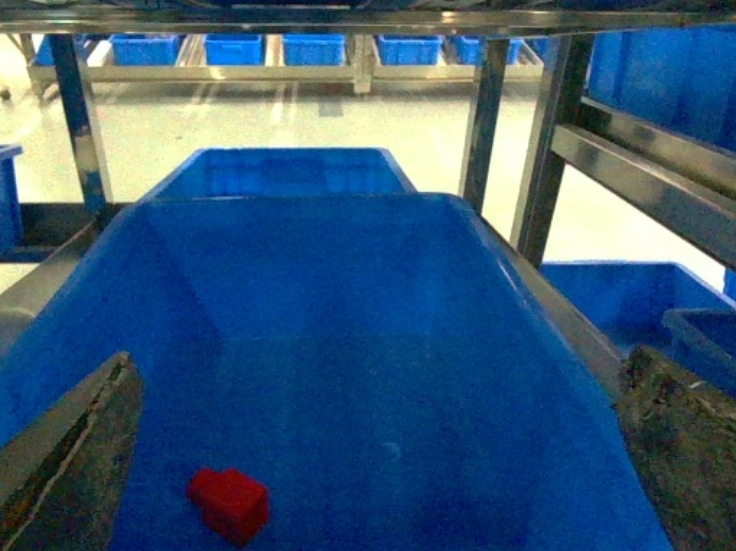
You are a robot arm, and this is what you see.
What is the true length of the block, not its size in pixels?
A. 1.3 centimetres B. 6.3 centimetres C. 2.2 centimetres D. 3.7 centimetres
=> B
